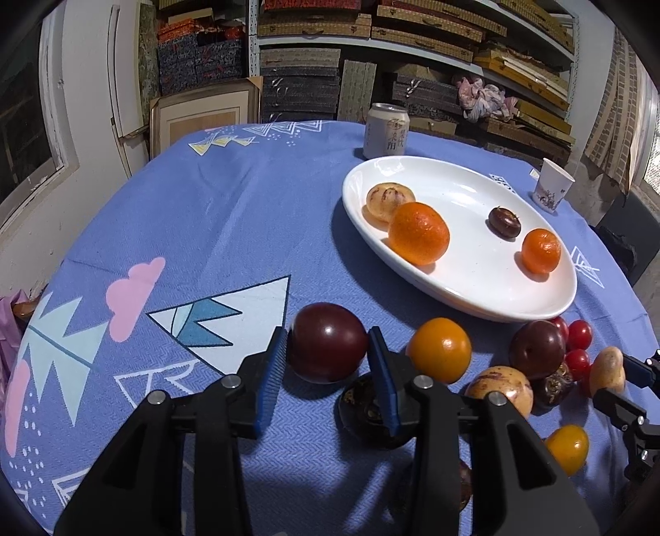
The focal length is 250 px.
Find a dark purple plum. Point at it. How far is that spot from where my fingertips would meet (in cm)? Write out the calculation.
Where the fingertips would meet: pixel (325, 337), depth ≈ 13.1 cm
Dark purple plum: pixel (327, 342), depth ≈ 10.3 cm
Forward = object depth - fingertip depth = 10.3 - 13.1 = -2.8 cm
Right of the fingertips ≈ 0.1 cm
Down from the fingertips ≈ -0.5 cm
Straight-line distance = sqrt(forward^2 + right^2 + down^2) = sqrt((-2.8)^2 + 0.1^2 + (-0.5)^2) = 2.8 cm
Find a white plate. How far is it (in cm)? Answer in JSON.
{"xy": [474, 264], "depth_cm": 19.8}
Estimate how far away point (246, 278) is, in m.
0.184
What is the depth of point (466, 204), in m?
0.273
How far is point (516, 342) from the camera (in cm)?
11.6
